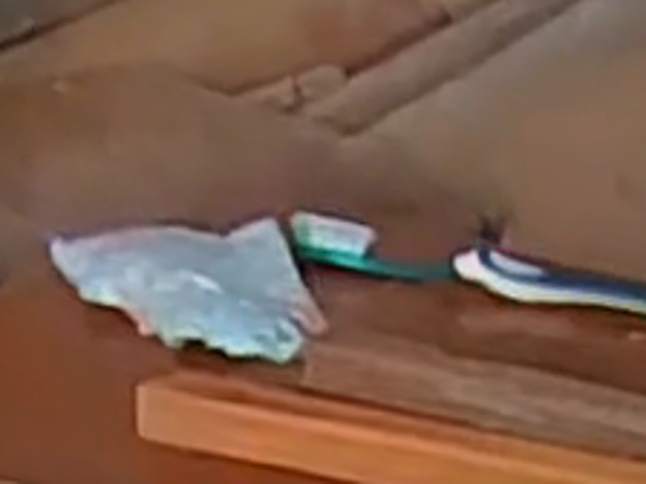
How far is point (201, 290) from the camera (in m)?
0.646
